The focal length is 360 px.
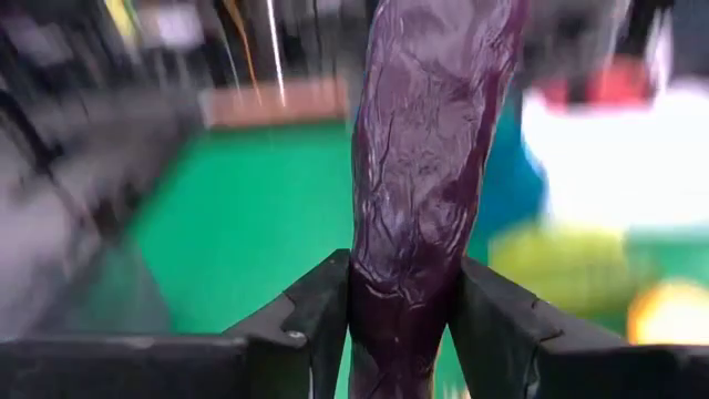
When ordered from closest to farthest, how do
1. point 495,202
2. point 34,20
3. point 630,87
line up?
point 495,202, point 630,87, point 34,20

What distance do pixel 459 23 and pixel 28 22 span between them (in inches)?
94.65

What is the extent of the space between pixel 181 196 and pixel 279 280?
22.7 centimetres

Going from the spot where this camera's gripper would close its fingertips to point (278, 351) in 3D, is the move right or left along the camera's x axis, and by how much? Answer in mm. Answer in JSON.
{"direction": "left", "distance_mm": 20}

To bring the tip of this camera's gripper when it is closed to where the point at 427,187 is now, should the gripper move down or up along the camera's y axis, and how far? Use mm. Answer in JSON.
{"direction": "up", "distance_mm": 23}

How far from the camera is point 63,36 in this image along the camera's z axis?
1751 mm

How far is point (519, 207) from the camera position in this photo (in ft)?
1.15

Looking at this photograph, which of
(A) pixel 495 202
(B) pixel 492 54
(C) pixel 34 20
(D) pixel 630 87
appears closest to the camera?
(B) pixel 492 54

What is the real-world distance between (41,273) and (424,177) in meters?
0.39

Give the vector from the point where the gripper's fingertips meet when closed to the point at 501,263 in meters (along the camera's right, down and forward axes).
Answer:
(0.116, 0.033, 0.204)

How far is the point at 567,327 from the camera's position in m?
0.06

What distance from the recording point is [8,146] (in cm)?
222.3

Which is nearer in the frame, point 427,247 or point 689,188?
point 427,247

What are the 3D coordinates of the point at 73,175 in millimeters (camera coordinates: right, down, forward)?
(-1684, -164, 2102)

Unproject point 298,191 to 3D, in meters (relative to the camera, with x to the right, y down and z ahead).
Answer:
(-0.078, -0.016, 0.471)

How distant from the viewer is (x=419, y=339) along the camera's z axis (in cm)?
8.8

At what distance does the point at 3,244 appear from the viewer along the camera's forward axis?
1.67 metres

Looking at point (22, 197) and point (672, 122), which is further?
point (22, 197)

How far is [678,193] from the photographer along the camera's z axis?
360 millimetres

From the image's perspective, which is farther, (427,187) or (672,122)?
(672,122)

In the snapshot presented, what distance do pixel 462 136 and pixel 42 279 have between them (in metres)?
0.40

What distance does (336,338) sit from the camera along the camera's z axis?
0.08 meters

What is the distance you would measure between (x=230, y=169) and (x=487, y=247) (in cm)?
37.2

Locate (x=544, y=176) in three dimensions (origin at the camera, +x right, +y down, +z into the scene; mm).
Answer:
(193, -27, 369)

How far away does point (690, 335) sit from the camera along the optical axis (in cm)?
23.3

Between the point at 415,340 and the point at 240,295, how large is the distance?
0.29 metres

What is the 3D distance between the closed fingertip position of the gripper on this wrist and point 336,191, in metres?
0.36
